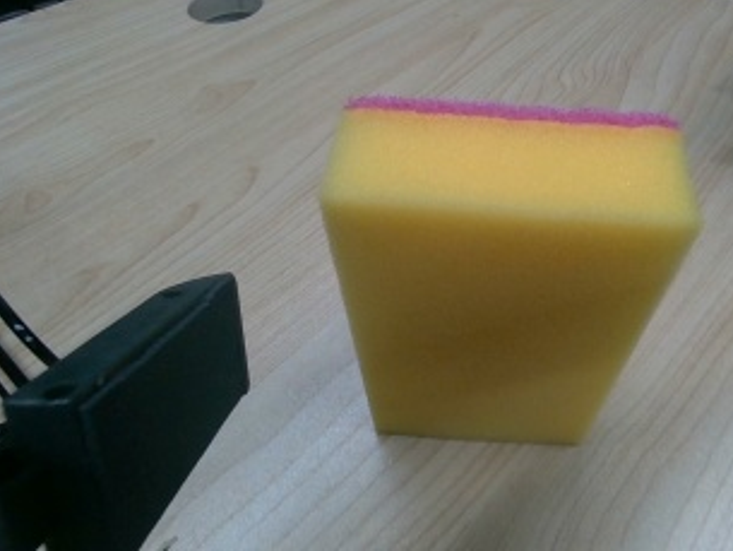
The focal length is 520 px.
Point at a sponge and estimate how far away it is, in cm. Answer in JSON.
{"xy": [515, 275], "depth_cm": 10.5}
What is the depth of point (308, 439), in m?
0.17
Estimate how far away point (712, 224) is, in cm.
23.9
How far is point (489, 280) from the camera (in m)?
0.11
